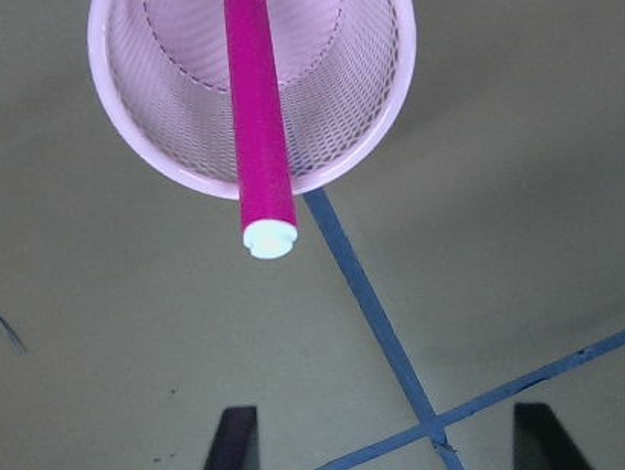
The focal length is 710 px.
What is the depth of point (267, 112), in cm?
20.7
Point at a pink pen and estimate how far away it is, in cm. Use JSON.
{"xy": [270, 231], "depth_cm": 18.1}
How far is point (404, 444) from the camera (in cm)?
40.0
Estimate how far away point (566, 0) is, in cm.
30.5
